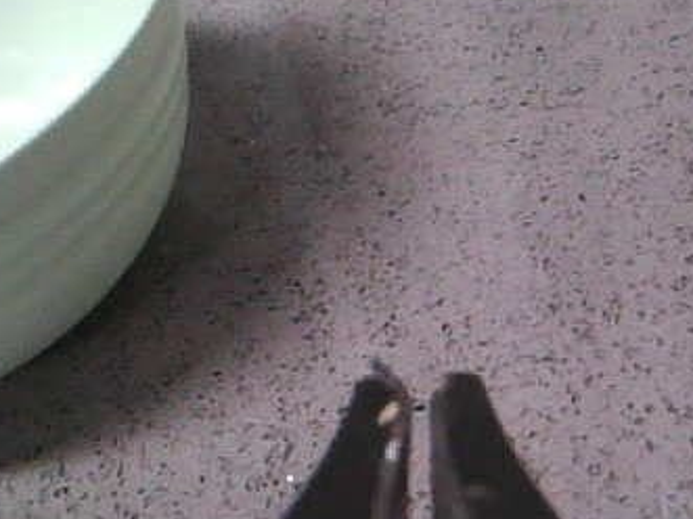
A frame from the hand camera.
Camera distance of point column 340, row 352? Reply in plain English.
The camera depth at point column 340, row 352 is 282 mm.
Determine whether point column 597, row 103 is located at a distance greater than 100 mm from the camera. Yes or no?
Yes
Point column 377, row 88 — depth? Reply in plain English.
Looking through the camera, point column 377, row 88 is about 359 mm away.
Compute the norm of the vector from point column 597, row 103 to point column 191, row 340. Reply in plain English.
In the real scene, point column 597, row 103 and point column 191, row 340 are separated by 149 mm, point to point.
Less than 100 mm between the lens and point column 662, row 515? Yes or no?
No
